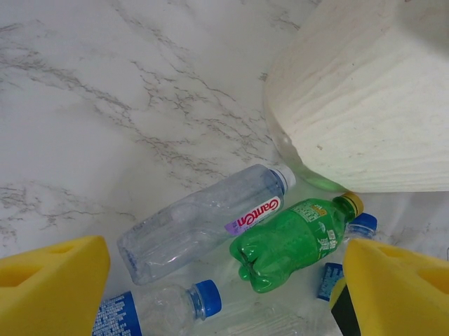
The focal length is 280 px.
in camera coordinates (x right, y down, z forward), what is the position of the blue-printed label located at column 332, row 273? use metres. (0.126, 0.123, 0.315)
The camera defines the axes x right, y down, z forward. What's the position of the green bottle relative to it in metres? (0.080, 0.064, 0.264)
